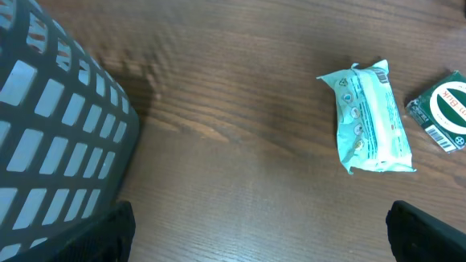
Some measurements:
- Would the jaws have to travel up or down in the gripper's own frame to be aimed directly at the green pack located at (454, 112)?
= down
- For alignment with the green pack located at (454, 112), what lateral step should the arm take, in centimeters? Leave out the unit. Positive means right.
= +19.7
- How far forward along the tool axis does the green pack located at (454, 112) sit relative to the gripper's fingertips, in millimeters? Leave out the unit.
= 169
